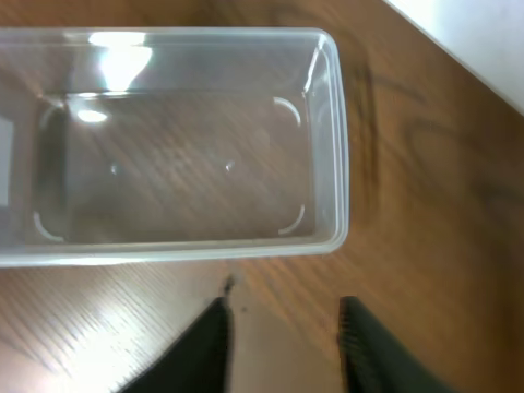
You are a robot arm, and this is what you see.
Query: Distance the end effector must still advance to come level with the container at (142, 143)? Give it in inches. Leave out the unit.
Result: 11.2
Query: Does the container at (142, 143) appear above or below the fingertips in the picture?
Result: above
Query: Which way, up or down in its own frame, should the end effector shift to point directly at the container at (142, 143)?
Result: down
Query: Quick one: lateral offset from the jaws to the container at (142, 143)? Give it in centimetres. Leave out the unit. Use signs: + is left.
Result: 15.0
